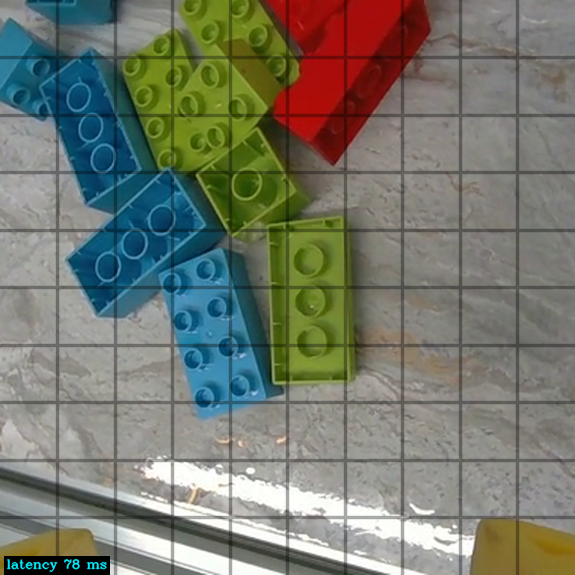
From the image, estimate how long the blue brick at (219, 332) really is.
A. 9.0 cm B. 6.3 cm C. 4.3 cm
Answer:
B.
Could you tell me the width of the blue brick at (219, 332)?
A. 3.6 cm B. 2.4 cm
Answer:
A.
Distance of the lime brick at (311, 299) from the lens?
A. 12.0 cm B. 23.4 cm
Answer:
B.
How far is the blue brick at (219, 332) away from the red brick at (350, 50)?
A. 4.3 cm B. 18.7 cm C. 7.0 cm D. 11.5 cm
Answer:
D.
